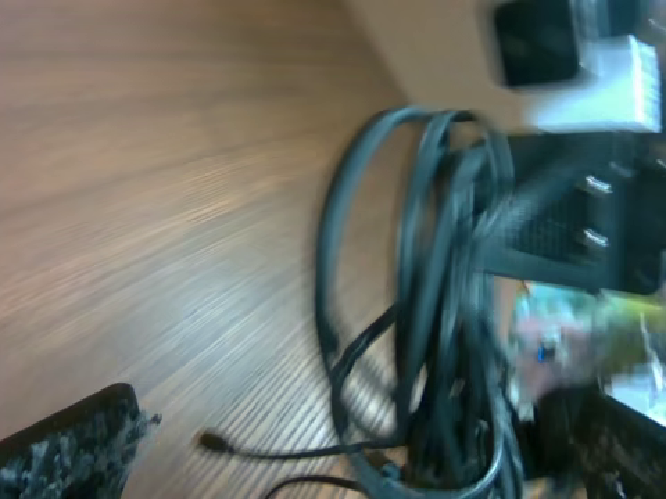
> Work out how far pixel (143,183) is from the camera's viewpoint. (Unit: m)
The depth is 0.348 metres.
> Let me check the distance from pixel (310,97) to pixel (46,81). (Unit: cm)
About 32.8 centimetres apart.
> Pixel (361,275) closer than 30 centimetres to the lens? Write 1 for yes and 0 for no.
0
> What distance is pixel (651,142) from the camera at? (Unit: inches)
Its depth is about 6.7 inches.
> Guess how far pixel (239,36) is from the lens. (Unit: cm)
Roughly 53.4 centimetres.
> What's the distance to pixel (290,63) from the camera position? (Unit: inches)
Its depth is about 23.5 inches.
